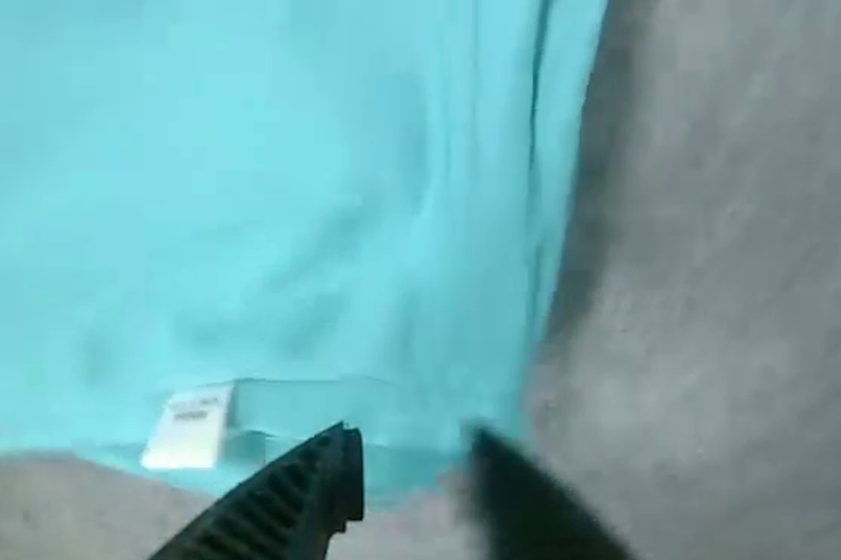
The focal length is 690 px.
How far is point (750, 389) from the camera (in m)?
0.174
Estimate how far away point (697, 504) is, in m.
0.184
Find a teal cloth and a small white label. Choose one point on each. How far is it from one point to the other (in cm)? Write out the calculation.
Teal cloth: at (298, 201), depth ≈ 15.5 cm
Small white label: at (187, 439), depth ≈ 16.1 cm
Difference across the image ≈ 6.1 cm
Depth difference = 16.1 - 15.5 = 0.6 cm
Distance = √(difference across the image² + depth difference²) = √(6.1² + 0.6²) = 6.1 cm
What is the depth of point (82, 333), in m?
0.173
